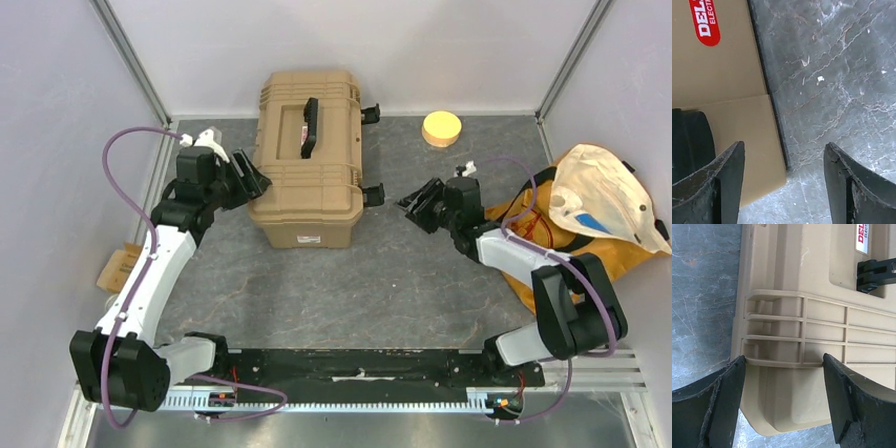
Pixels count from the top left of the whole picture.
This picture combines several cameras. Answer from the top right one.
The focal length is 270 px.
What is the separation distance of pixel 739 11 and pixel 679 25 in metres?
0.072

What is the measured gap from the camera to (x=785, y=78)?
11.30 inches

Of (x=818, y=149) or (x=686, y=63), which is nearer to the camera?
(x=686, y=63)

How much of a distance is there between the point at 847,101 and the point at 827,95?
2.3 centimetres

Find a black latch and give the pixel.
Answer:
(672,146)

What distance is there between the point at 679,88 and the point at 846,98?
147mm

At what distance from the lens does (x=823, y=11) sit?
9.11 inches

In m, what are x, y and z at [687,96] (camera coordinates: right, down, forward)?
(-0.087, -0.013, 0.242)

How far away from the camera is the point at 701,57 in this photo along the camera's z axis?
25.6 centimetres

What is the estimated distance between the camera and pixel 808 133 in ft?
0.905

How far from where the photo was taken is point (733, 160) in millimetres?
119

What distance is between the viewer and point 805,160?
11.28 inches

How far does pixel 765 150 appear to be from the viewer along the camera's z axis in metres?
0.289

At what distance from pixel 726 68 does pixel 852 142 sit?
0.143m

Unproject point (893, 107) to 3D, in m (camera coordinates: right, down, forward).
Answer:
(0.081, -0.003, 0.196)

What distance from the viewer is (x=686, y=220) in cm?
6.2

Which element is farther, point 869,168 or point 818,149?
point 818,149
